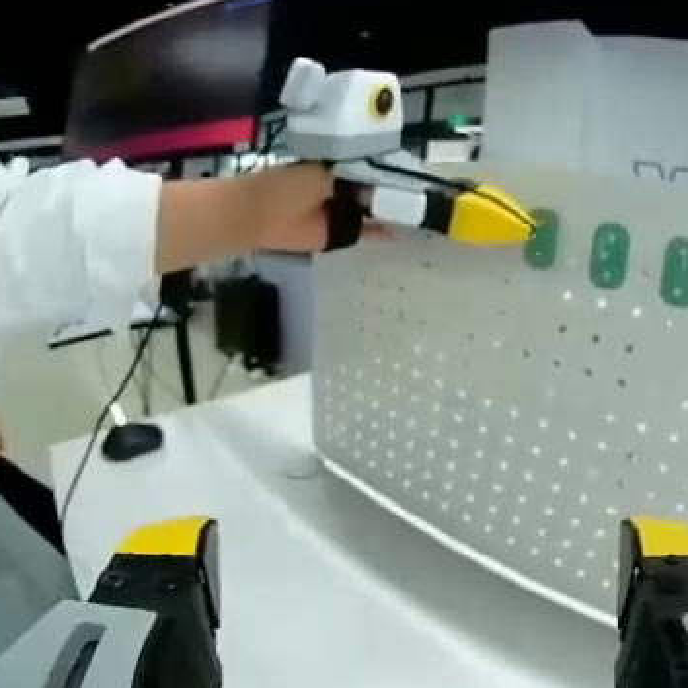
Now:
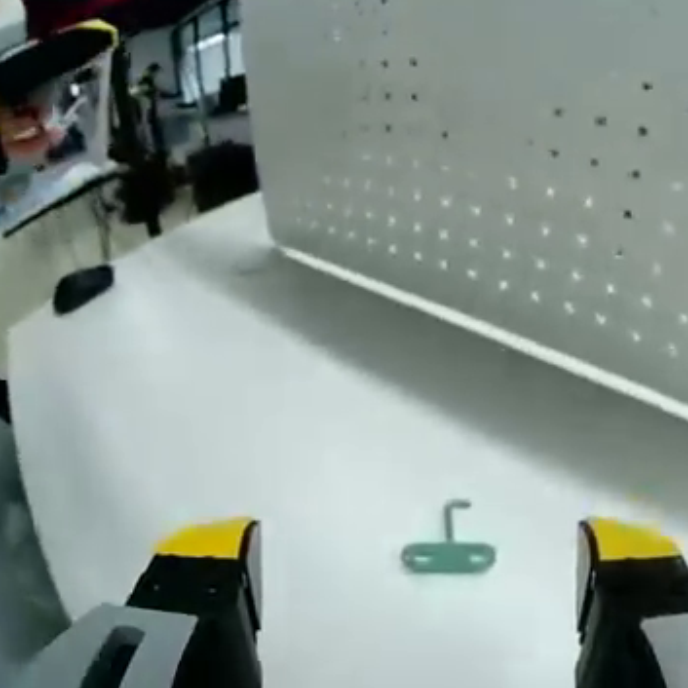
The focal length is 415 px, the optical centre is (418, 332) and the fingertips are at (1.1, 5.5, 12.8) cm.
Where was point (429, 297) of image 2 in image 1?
[451, 532]
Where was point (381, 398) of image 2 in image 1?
[404, 612]
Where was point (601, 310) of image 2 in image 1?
[591, 548]
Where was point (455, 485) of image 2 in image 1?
[462, 685]
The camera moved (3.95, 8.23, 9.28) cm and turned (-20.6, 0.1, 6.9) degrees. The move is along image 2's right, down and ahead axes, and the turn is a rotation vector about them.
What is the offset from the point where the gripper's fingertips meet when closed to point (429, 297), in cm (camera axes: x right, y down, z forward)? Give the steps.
In image 1: (451, 532)
Lens distortion: too large to triangulate
Depth ≈ 34.8 cm
Right of the camera = (x - centre x) * depth / focal length = (429 - 418) * 34.8 / 415 = 0.9 cm
Down from the camera = (y - centre y) * depth / focal length = (297 - 332) * 34.8 / 415 = -2.9 cm
From the fingertips = (right, down, depth) - fingertips = (0.9, -2.9, 34.8) - (1.1, 5.5, 12.8) = (-0.2, -8.4, 22.0) cm
Is that point where the fingertips would close? no
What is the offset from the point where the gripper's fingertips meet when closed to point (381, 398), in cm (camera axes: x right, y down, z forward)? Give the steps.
In image 1: (404, 612)
Lens distortion: too large to triangulate
Depth ≈ 27.8 cm
Right of the camera = (x - centre x) * depth / focal length = (381 - 418) * 27.8 / 415 = -2.5 cm
Down from the camera = (y - centre y) * depth / focal length = (398 - 332) * 27.8 / 415 = 4.4 cm
From the fingertips = (right, down, depth) - fingertips = (-2.5, 4.4, 27.8) - (1.1, 5.5, 12.8) = (-3.6, -1.1, 15.0) cm
Is that point where the fingertips would close? no
